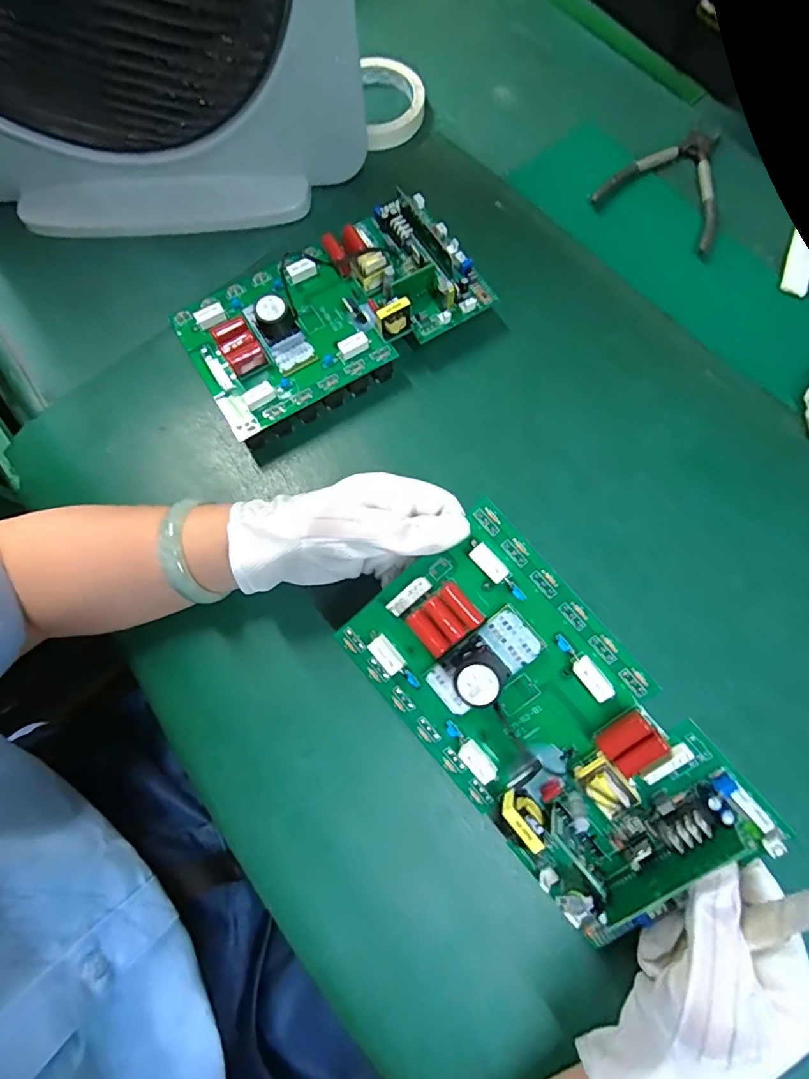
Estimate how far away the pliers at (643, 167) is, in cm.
45.8
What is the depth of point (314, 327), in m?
0.37
